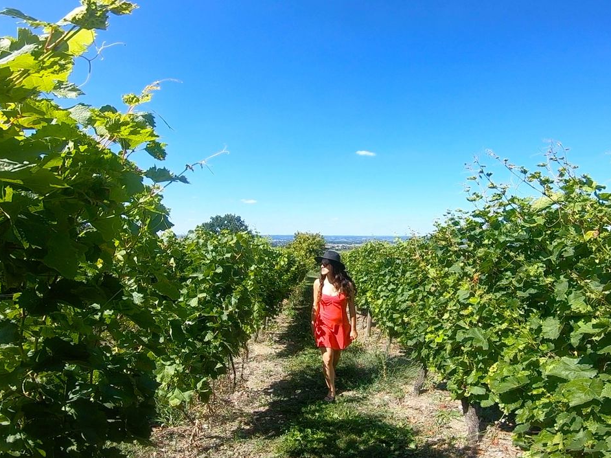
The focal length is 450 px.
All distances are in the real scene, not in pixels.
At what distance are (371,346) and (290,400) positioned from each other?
337 centimetres

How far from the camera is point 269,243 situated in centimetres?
1056

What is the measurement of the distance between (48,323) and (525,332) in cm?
251

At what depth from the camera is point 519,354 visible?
9.08 ft

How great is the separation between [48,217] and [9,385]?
506 mm

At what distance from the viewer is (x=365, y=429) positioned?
4344mm

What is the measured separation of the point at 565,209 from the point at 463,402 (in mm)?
2404

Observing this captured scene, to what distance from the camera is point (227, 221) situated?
55.2 m

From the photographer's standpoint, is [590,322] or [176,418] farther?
[176,418]

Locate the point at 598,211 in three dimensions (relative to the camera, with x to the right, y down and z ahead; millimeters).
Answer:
(1428, -85, 2092)

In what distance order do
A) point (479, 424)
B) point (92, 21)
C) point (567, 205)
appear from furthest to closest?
point (479, 424) > point (567, 205) > point (92, 21)

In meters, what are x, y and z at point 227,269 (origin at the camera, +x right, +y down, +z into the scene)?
(-0.81, 0.43, 4.90)

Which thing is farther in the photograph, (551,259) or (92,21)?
(551,259)

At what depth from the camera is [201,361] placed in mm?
4040

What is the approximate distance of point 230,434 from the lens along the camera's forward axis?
14.5 ft

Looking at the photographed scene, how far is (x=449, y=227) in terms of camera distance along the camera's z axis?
4493mm

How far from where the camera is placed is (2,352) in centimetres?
129

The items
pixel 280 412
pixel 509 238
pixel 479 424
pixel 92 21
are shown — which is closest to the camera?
pixel 92 21

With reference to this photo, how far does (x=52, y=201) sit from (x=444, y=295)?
3498mm

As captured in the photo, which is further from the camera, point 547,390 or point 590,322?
point 547,390

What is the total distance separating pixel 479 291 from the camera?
10.8 ft

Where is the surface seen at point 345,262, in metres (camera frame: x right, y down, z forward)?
(1.55, 1.30, 17.37)

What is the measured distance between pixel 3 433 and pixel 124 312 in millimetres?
382
